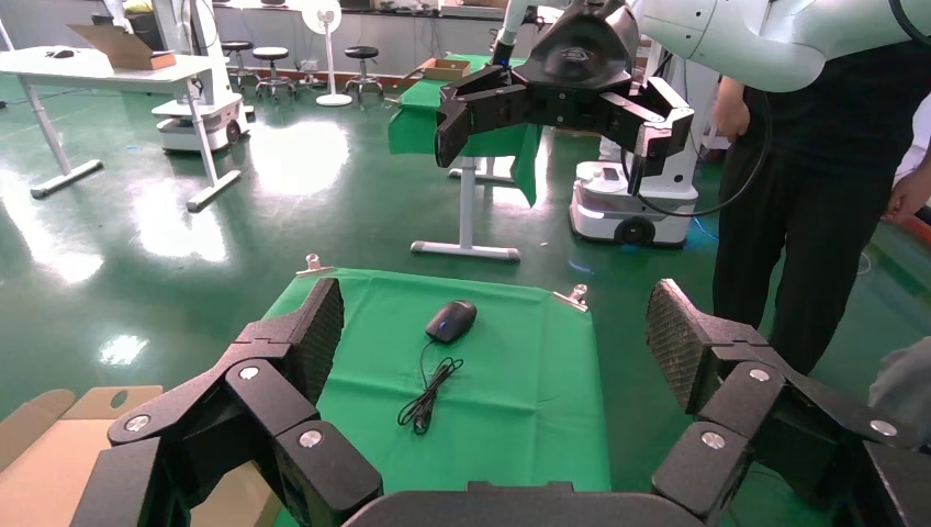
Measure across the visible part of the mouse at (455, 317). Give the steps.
Real size: about 9.7 cm
Edges: (433, 340), (470, 303)
Apparent size = sqrt((470 - 433)^2 + (340 - 303)^2) = 52 px
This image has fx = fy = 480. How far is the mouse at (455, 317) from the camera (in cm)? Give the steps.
Depth = focal length * real size / apparent size = 480 * 9.7 / 52 = 89.5 cm
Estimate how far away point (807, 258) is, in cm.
120.8
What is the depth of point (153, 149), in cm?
361.8
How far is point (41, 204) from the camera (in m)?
2.863
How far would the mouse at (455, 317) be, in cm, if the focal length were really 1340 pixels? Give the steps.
Depth = focal length * real size / apparent size = 1340 * 9.7 / 52 = 250.0 cm
